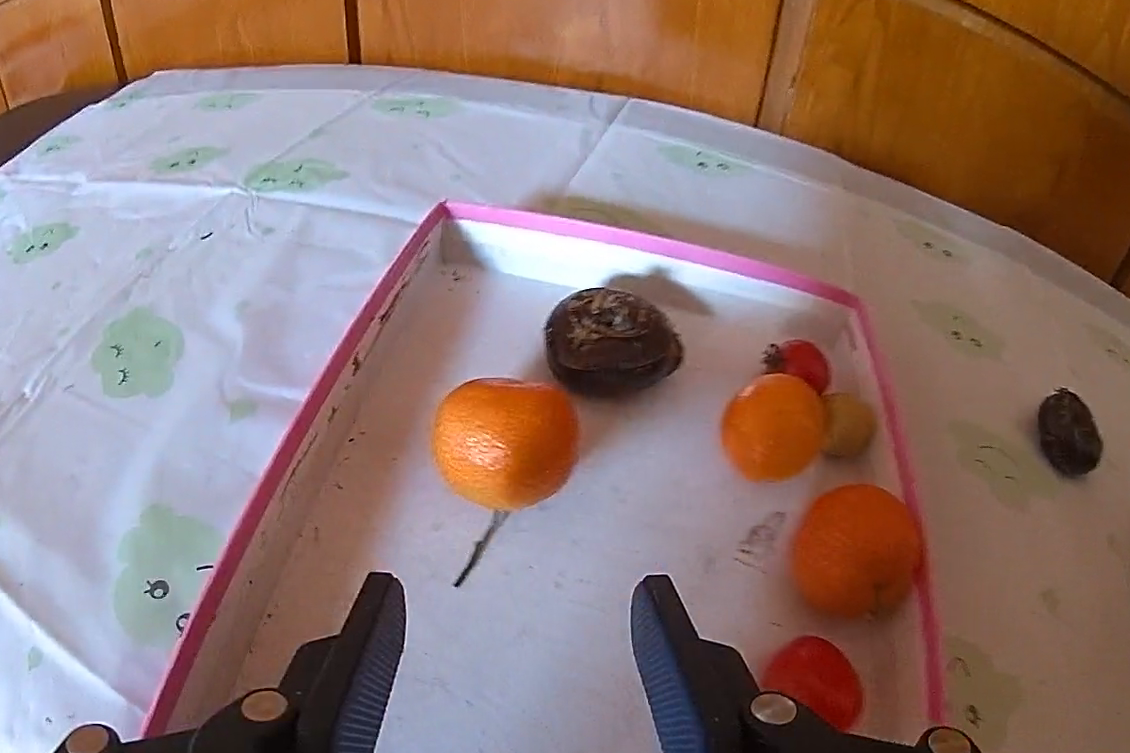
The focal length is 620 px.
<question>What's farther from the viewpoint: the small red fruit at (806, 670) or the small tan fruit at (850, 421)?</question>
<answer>the small tan fruit</answer>
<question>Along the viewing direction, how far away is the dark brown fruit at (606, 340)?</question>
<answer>approx. 8.0 in</answer>
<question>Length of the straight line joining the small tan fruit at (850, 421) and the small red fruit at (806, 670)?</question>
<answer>approx. 3.8 in</answer>
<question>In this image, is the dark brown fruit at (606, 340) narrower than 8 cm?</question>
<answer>yep</answer>
